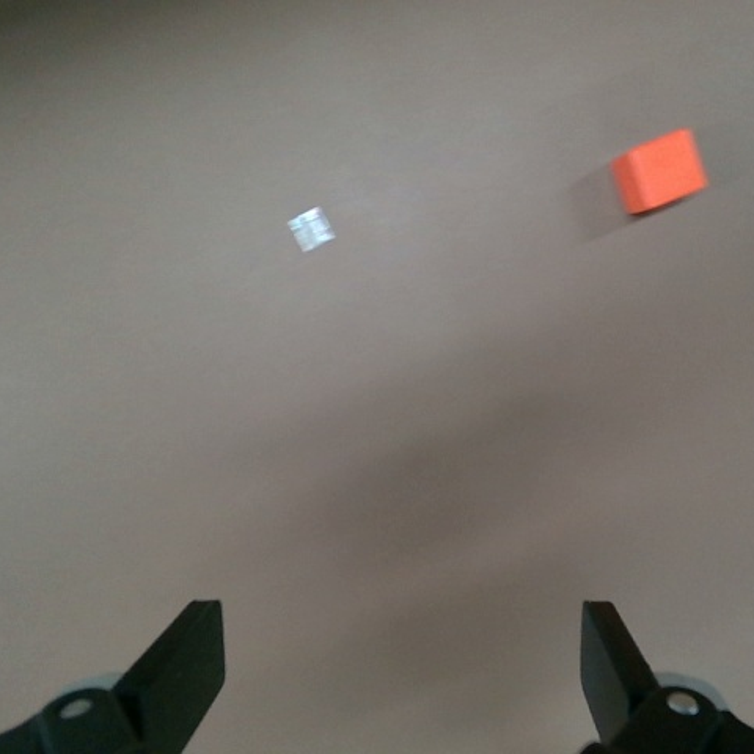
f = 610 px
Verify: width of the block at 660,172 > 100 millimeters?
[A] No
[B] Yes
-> [A]
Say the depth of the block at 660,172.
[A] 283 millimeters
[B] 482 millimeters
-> [B]
